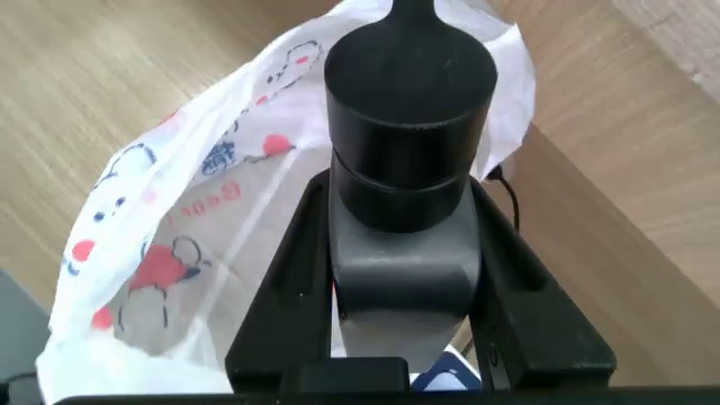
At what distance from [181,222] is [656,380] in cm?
45.7

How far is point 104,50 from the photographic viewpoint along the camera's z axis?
289 millimetres

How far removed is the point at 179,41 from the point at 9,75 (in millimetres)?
122

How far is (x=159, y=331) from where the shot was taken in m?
0.279

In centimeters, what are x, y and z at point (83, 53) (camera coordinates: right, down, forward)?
(-21.7, -11.6, 28.5)

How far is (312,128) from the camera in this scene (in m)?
0.346

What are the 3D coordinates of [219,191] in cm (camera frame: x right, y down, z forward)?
(-12.2, -0.8, 31.9)

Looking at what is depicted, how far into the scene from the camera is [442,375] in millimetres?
289

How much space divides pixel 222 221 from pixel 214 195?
0.077 ft

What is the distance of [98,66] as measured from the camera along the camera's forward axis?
0.285 m

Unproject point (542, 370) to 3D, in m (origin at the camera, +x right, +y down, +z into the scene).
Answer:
(0.033, 0.030, 0.064)

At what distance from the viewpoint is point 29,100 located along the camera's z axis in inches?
10.59

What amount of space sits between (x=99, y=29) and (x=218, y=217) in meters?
0.178

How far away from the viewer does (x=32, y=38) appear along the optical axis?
279 mm

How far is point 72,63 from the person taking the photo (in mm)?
282

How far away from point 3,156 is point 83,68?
0.281 feet

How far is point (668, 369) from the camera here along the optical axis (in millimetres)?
341

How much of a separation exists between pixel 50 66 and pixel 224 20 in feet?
0.451
